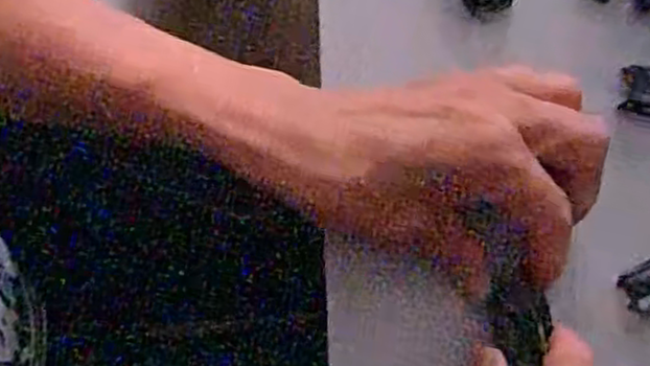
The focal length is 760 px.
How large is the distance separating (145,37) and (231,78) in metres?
0.04

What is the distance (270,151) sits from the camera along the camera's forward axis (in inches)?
10.95

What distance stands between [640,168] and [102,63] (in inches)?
8.98

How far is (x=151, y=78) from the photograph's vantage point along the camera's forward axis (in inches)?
11.47

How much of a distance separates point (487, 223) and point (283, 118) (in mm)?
84

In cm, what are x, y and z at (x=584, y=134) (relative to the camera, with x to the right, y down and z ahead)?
(9.7, -1.8, 28.4)

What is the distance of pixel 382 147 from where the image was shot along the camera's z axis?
10.56 inches

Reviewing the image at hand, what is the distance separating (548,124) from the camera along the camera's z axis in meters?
0.28

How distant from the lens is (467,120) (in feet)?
0.86

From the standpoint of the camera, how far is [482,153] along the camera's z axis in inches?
10.25

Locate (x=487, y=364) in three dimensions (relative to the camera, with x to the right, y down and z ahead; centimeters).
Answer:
(6.2, 6.9, 29.4)

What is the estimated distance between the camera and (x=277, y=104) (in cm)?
28.5

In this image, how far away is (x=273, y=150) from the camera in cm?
27.7

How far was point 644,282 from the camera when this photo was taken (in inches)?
12.65

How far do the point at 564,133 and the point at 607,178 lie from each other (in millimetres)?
60

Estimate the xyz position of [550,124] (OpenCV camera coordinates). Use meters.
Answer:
(0.083, -0.022, 0.281)
